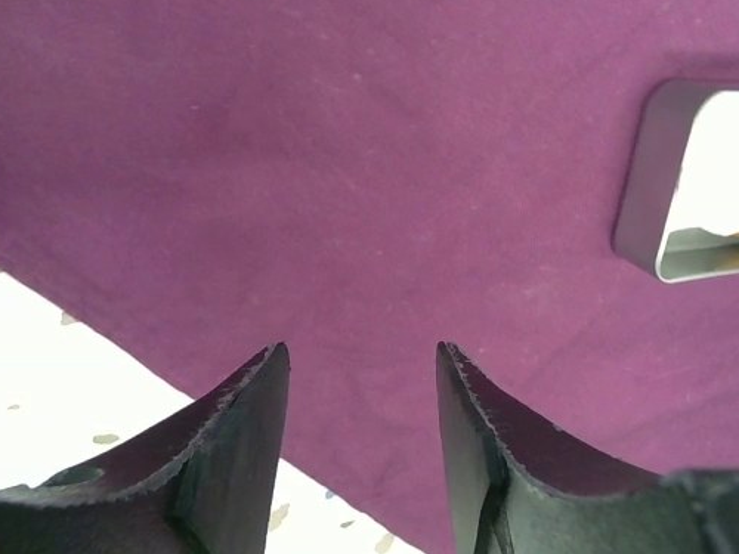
**Question:** Please tell me the depth of the speckled bench located at (2, 340) as seen from the camera. (in meters)
**Answer:** About 0.201 m from the camera.

**Question:** Would you say the surface at (176, 240) or the surface at (547, 260) is farther from the camera?
**Answer:** The surface at (547, 260) is the farther one.

**Question:** How far away does the surface at (424, 223) sit from the point where this was shot (meters)?
**Answer:** About 0.236 m.

**Question:** how far the surface at (547, 260) from the speckled bench located at (2, 340)
(in meters)
**Answer:** I'd say 0.221 m.

**Question:** Tell me the distance between the camera and the surface at (251, 19). (in meters)
**Answer:** Roughly 0.181 m.

**Question:** Please give distance of the surface at (155, 90) from the surface at (61, 175). (in meters)
**Answer:** About 0.040 m apart.

**Question:** How far off is the surface at (30, 191) from whoever took this picture (meters)?
**Answer:** Close to 0.183 m.

